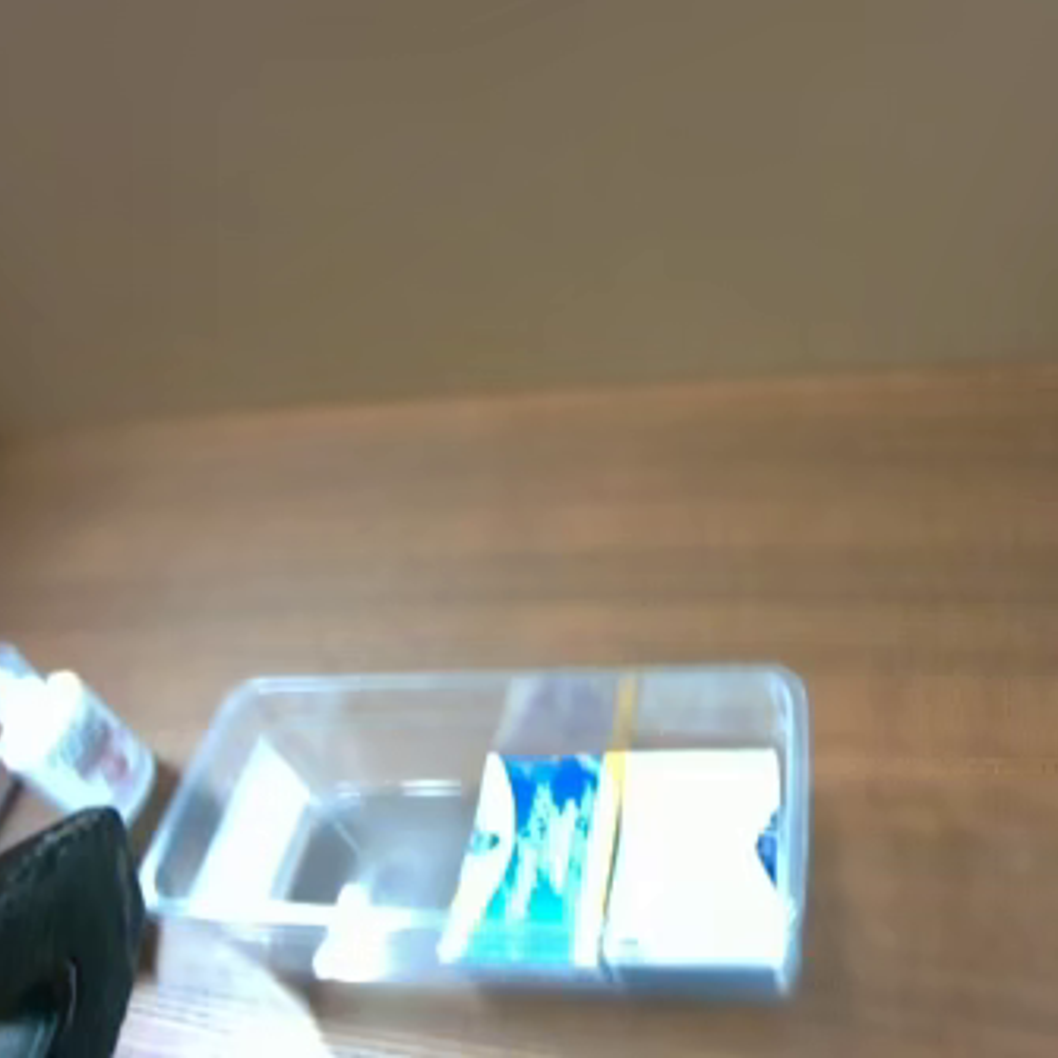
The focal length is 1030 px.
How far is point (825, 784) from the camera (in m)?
0.555
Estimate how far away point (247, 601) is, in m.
0.765
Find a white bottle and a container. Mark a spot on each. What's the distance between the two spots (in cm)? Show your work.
White bottle: at (77, 756), depth: about 59.6 cm
Container: at (317, 832), depth: about 60.0 cm
Gap across the image: about 14.7 cm
Depth gap = 60.0 - 59.6 = 0.4 cm
Straight-line distance = sqrt(gap across the image^2 + depth gap^2) = sqrt(14.7^2 + 0.4^2) = 14.7 cm
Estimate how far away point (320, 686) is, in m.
0.555
